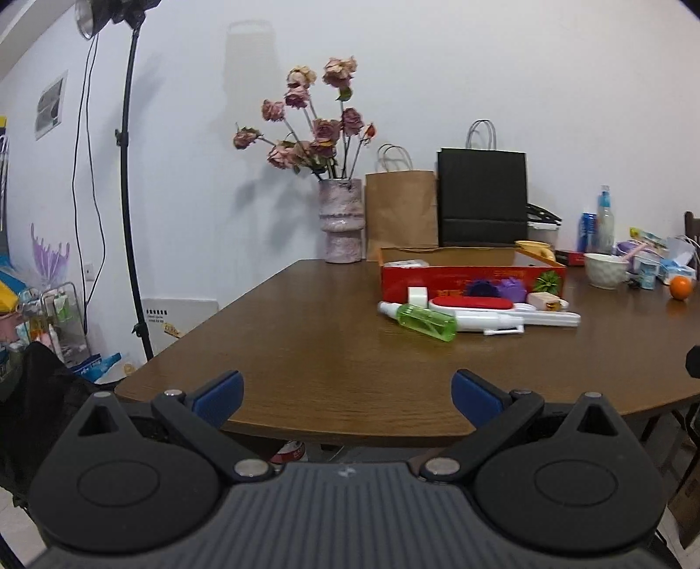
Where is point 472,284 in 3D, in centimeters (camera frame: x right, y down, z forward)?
(18.9, -1.2, 47.5)

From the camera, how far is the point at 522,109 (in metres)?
0.807

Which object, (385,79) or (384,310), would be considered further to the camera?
(385,79)

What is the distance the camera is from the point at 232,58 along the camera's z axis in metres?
0.898

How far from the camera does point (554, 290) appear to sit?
0.484 metres

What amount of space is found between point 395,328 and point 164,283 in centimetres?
109.5

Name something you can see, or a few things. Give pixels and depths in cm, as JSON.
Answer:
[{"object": "red box", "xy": [470, 275], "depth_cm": 48.5}, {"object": "white tape roll", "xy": [417, 296], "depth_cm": 45.9}, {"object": "brown wooden table", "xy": [332, 350], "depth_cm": 39.6}, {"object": "red-and-white brush", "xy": [474, 306], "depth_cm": 43.6}, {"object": "green bottle", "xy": [426, 321], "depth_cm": 40.7}]

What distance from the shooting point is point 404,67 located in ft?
2.743

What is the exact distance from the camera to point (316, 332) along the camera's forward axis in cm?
45.1

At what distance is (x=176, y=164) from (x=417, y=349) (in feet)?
3.675

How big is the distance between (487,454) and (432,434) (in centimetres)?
19.4

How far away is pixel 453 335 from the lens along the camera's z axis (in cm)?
39.9

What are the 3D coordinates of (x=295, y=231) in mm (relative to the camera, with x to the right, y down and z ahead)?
(-171, -196, 1040)

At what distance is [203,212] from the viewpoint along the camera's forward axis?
1.070 m

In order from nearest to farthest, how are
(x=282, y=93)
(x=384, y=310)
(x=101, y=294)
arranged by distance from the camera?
(x=384, y=310), (x=282, y=93), (x=101, y=294)

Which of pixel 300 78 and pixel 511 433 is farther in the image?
pixel 300 78

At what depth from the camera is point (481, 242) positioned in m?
0.841

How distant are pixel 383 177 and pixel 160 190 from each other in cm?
85.0
